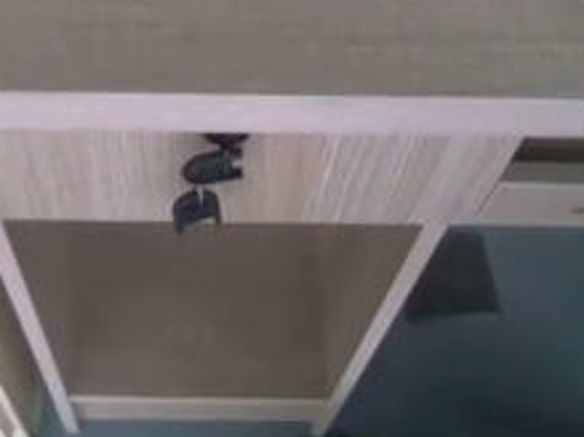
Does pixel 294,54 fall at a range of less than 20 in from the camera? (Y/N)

Y

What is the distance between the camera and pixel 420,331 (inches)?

41.3 in

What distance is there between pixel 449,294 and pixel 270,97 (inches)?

29.6 in

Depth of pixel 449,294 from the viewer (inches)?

41.9 in

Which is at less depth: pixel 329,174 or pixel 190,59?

pixel 190,59

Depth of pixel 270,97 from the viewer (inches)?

13.8 in

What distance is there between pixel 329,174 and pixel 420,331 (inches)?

25.3 in

